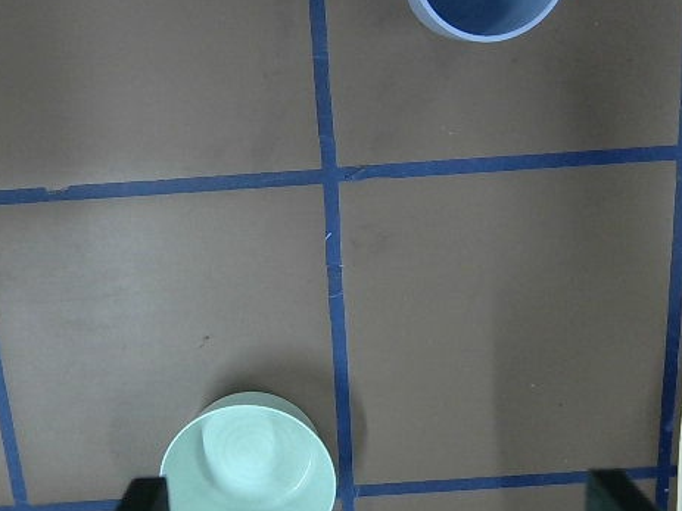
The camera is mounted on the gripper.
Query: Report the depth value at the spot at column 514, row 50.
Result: 43.6cm from the camera.
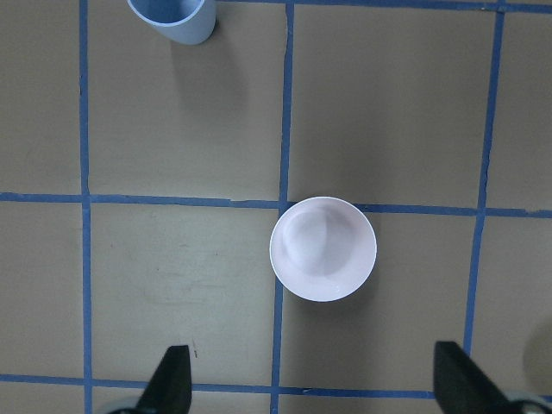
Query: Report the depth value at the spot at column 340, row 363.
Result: 50.6cm from the camera.
